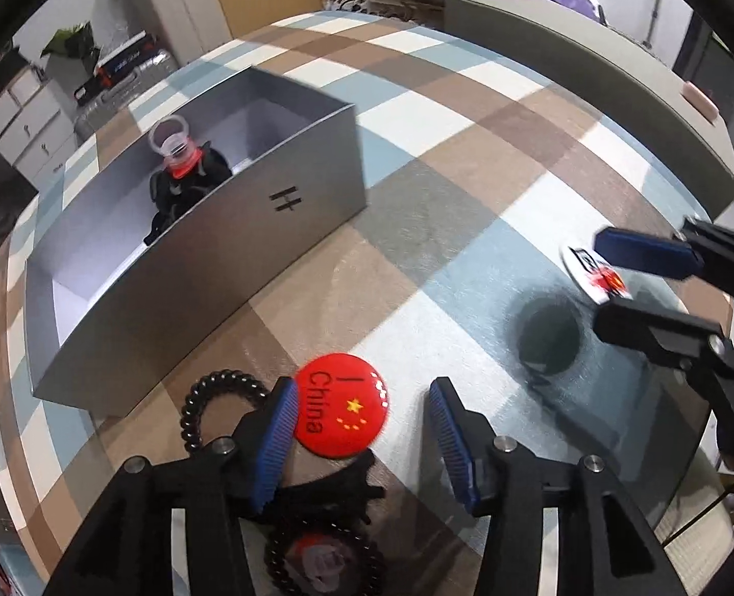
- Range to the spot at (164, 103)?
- 0.266 m
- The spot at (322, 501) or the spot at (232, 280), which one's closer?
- the spot at (322, 501)
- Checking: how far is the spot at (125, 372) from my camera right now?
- 0.109 m
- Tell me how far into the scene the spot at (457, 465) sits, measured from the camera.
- 0.077 m
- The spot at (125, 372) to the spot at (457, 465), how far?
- 0.141 m
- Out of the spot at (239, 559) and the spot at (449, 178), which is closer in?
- the spot at (239, 559)
